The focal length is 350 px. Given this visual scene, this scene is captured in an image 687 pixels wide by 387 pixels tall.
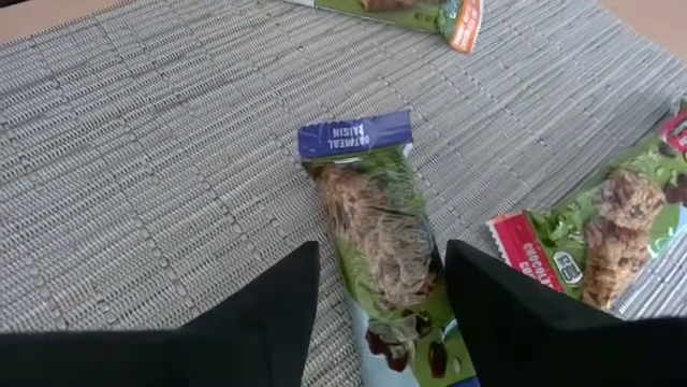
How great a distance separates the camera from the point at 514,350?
0.220ft

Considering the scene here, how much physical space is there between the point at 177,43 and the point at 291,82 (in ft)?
0.169

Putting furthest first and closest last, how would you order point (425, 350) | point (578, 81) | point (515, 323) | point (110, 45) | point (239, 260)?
point (578, 81) > point (110, 45) > point (239, 260) > point (425, 350) > point (515, 323)

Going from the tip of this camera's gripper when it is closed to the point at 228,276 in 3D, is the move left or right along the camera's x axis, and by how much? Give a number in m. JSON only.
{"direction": "left", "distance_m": 0.050}

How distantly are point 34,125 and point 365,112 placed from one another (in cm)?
12.2

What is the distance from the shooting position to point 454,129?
14.6 centimetres

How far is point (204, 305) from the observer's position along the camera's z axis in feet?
0.353

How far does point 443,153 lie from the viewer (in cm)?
14.1

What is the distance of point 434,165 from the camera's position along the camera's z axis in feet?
0.453

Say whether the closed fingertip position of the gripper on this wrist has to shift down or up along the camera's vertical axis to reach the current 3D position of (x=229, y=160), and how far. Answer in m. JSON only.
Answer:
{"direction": "up", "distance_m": 0.031}

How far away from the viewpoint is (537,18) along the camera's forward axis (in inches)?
7.18

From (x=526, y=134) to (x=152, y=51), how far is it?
6.39 inches

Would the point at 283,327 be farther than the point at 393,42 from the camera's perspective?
No

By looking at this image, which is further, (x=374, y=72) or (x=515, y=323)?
(x=374, y=72)

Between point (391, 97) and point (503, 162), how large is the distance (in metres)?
0.054

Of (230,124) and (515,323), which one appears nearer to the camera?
(515,323)

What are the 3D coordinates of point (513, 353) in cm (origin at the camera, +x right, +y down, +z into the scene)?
(3.2, 3.1, 6.8)

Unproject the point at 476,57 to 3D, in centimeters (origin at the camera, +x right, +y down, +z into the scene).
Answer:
(6.0, -6.5, 16.5)

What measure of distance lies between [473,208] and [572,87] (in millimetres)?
88

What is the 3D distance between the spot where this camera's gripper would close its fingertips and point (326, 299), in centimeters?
2.4

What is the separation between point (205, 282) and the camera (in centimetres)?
11.0

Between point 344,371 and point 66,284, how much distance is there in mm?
89

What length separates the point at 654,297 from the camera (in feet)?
0.418

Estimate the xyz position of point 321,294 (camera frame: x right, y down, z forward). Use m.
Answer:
(-0.010, 0.032, 0.114)

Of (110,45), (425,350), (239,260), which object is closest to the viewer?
(425,350)

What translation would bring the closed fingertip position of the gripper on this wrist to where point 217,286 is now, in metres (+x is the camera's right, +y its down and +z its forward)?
(-0.053, 0.011, 0.001)

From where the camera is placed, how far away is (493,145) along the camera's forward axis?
14.6cm
